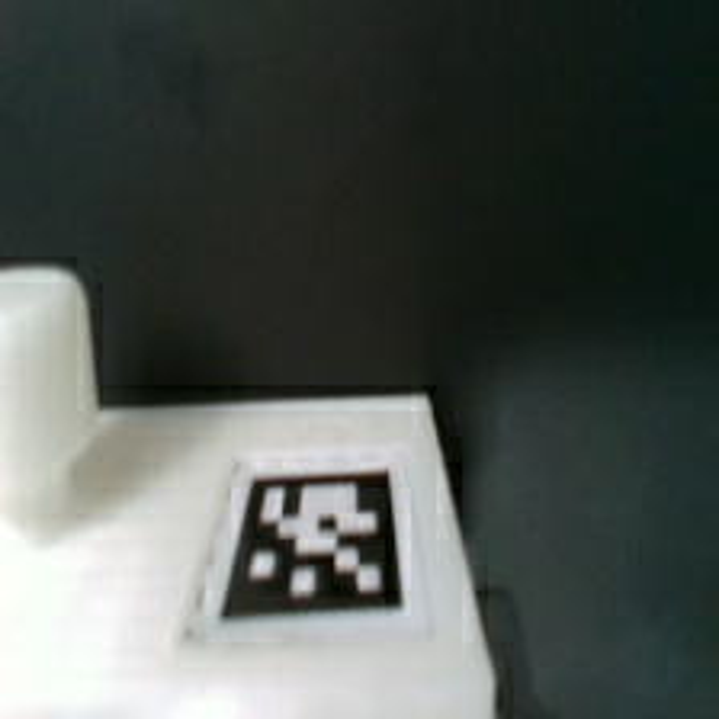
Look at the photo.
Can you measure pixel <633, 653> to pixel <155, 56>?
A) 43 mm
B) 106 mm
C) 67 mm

B)

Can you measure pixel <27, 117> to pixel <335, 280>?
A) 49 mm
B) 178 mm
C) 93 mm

A)

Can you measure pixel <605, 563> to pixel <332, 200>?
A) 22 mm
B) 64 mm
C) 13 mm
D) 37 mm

B)

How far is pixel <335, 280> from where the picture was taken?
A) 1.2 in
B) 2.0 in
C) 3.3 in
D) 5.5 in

C)

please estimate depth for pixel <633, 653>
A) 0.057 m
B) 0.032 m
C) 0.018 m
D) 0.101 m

D)

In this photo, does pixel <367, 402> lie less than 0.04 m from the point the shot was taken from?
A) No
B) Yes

A)

